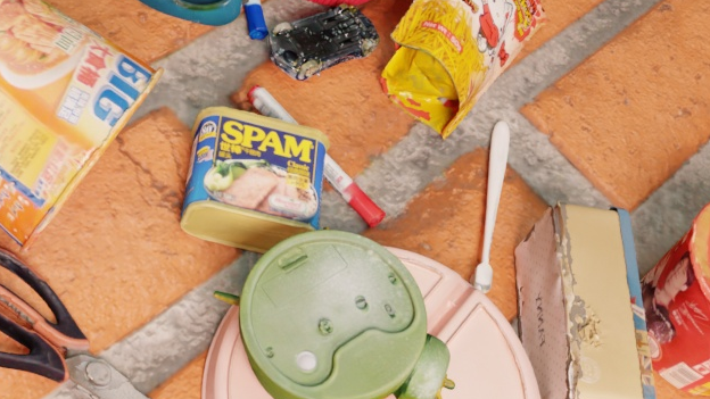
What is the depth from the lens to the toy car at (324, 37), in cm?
86.3
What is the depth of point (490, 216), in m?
0.830
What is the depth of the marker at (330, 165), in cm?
81.0
